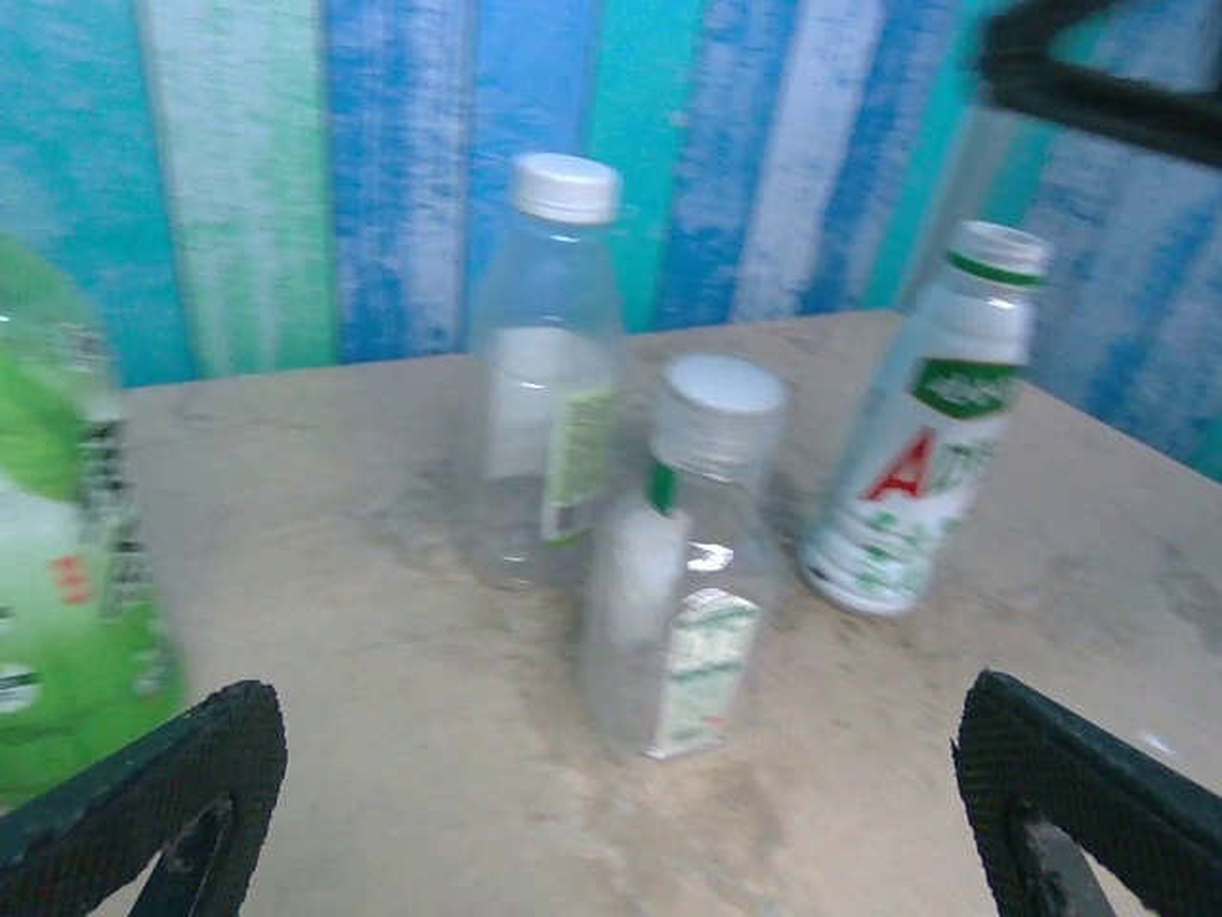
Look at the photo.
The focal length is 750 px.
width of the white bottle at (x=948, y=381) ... 6.3 centimetres.
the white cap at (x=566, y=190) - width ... 4.1 centimetres.
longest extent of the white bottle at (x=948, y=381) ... 19.8 centimetres.
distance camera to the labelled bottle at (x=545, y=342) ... 30.1 centimetres.
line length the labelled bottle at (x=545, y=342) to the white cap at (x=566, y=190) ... 5.9 centimetres.
